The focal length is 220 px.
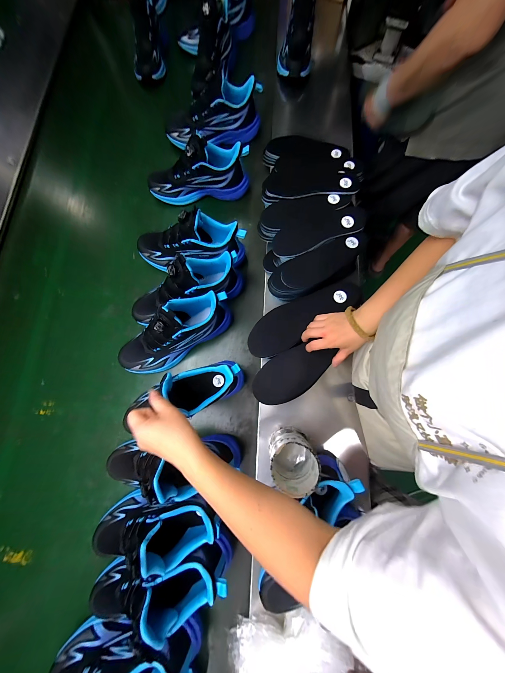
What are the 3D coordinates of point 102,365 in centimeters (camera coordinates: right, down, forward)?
(-37.9, 7.4, 54.4)

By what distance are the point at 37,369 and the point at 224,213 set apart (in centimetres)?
66.7

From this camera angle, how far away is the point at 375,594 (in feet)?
0.53

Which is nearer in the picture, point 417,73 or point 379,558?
point 379,558

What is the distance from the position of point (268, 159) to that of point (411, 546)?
805 mm

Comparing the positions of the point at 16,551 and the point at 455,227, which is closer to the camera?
the point at 455,227

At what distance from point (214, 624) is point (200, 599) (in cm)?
13.1

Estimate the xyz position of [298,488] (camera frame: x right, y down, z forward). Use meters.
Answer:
(0.079, 0.259, 0.366)

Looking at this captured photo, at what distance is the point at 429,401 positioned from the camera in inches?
7.50

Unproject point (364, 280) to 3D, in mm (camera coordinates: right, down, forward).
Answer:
(659, -328, 1264)

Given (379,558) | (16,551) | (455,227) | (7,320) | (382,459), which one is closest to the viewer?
(379,558)

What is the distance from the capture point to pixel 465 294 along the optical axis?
0.636 feet

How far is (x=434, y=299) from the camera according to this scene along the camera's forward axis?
0.22 m

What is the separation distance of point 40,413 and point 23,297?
32.0 centimetres

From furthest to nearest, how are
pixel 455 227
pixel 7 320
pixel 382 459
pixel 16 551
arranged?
pixel 7 320, pixel 16 551, pixel 382 459, pixel 455 227

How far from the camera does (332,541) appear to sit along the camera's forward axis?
208mm

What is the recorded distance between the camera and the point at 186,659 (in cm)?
35.8

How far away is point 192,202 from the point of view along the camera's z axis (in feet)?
2.06

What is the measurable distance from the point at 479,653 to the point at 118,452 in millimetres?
531

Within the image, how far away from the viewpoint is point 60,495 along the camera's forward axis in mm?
480

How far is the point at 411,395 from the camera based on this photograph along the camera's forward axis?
20.5cm

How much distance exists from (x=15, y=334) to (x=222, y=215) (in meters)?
0.66

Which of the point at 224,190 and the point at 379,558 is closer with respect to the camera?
the point at 379,558
